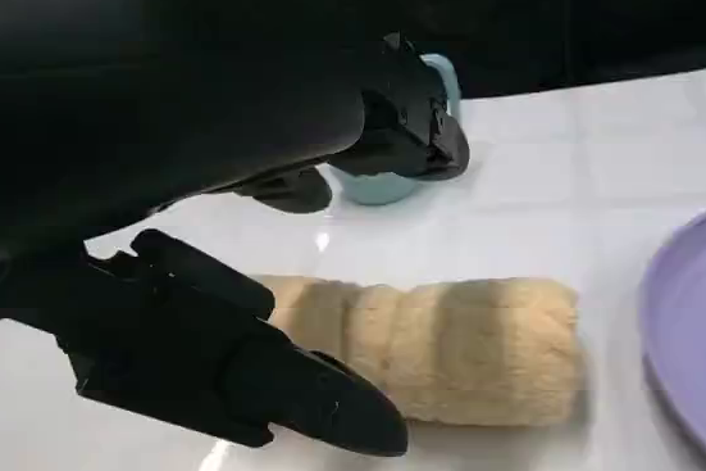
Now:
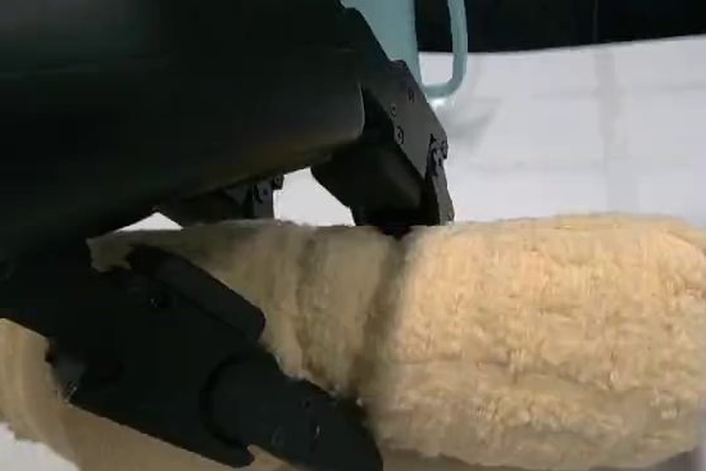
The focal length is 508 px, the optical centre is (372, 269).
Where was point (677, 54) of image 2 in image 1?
[635, 96]
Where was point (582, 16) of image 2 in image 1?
[560, 40]
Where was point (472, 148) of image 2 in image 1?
[469, 190]
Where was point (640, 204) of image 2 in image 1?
[602, 237]
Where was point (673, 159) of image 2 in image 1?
[628, 197]
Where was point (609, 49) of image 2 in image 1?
[580, 90]
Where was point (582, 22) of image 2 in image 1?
[560, 46]
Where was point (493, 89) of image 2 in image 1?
[485, 132]
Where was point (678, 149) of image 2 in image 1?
[632, 187]
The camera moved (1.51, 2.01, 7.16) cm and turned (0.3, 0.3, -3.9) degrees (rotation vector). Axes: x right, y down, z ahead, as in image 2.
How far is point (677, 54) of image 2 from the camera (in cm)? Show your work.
In image 1: (635, 96)
Lens distortion: small
Without the rotation = (635, 96) rotated by (-0.3, -0.3, 3.9) degrees = (642, 118)
Shift in y = 118 − 54 = 64 px
Pixels from centre = 118 − 269 = -151 px
Depth = (focal length × move down − pixels from centre × move ahead) / shift = (508 × 2.01 − (-151) × 7.16) / 64 = (1021.08 − (-1081.16)) / 64 = 2102.24 / 64 = 32.8 cm
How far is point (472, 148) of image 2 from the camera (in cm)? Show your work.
In image 1: (469, 190)
Lens distortion: small
Without the rotation = (469, 190) rotated by (-0.3, -0.3, 3.9) degrees = (471, 199)
Shift in y = 199 − 148 = 51 px
Pixels from centre = 199 − 269 = -70 px
Depth = (focal length × move down − pixels from centre × move ahead) / shift = (508 × 2.01 − (-70) × 7.16) / 51 = (1021.08 − (-501.2)) / 51 = 1522.28 / 51 = 29.8 cm
